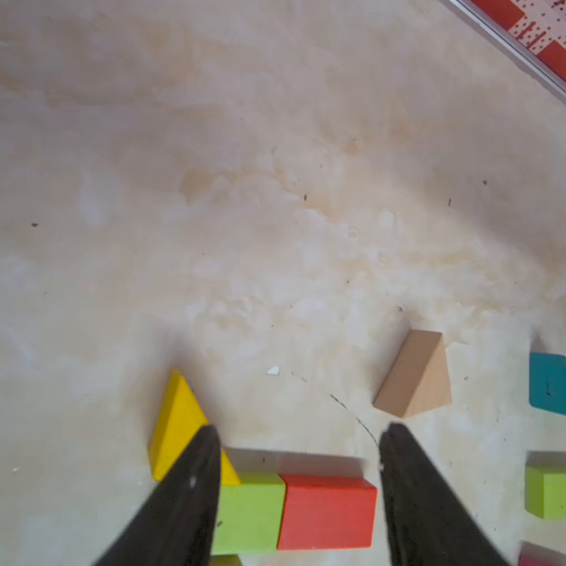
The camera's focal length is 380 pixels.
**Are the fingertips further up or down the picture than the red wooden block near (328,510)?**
up

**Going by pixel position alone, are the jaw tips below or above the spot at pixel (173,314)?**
below

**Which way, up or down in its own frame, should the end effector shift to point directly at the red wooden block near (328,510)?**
down

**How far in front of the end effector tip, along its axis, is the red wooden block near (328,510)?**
approx. 5.7cm

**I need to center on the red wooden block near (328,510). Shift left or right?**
right

